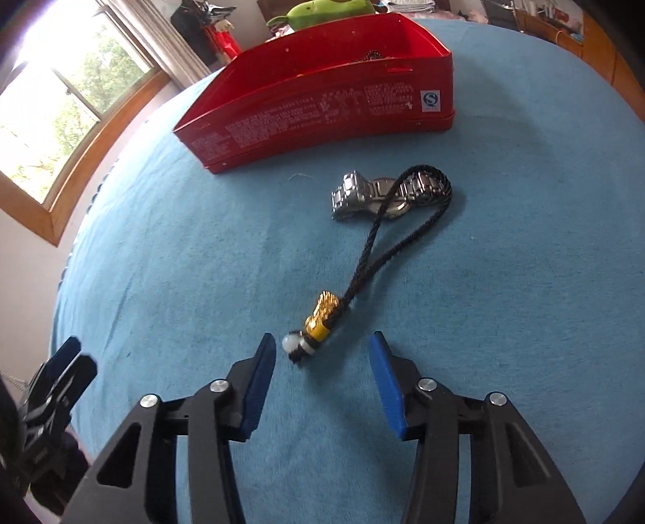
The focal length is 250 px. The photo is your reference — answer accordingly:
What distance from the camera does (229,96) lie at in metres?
0.249

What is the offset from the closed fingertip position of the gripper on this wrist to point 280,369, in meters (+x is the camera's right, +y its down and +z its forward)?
(-0.025, 0.018, 0.005)

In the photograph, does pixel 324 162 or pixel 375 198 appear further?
pixel 324 162

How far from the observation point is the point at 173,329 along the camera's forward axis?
0.172 meters

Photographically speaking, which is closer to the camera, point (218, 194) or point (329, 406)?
point (329, 406)

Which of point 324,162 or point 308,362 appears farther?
point 324,162

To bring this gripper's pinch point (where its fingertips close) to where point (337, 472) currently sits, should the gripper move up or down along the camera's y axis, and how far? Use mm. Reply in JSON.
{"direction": "down", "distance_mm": 70}

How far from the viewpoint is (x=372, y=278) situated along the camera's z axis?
0.448 feet

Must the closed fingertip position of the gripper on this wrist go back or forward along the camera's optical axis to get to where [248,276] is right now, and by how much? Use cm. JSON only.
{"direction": "forward", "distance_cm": 3.4}

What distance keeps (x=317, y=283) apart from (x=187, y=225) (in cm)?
15.2

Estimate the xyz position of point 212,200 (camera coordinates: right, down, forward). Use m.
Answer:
(-0.103, -0.070, 0.210)

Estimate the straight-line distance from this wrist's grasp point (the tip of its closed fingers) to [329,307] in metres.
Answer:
0.020

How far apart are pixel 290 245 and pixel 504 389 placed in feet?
0.508

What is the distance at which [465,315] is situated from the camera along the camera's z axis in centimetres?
11.3

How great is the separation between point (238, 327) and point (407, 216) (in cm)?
12.8

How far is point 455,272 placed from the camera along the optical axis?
0.122 meters

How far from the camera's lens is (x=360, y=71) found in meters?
0.123

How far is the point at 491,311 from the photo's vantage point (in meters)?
0.108

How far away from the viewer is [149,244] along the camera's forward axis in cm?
22.6

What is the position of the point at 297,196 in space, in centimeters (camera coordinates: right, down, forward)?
(-1.8, -5.8, 17.6)

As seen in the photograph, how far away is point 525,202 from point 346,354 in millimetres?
152

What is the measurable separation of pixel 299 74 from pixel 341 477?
45.3 centimetres

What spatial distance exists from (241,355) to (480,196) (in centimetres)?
18.4

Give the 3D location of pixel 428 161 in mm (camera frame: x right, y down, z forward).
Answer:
(76, -81, 152)

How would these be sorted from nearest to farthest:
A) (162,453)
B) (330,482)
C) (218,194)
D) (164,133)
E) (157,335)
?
(162,453) < (330,482) < (157,335) < (218,194) < (164,133)

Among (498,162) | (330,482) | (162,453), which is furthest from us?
(498,162)

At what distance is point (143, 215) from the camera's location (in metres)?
0.260
